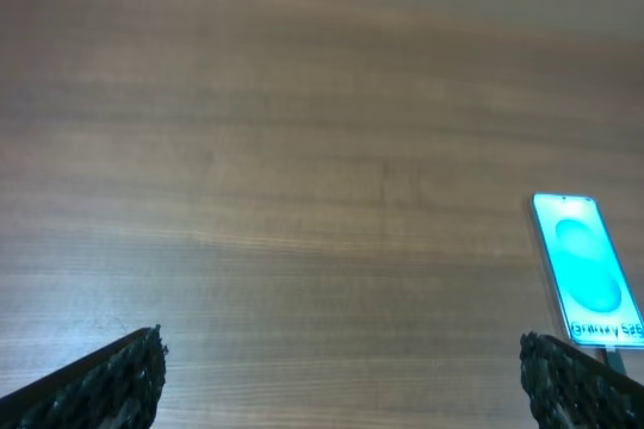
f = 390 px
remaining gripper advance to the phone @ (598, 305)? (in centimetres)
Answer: about 19.0 cm
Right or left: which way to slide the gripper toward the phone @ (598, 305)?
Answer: right
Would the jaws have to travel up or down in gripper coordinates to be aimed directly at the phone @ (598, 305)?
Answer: down
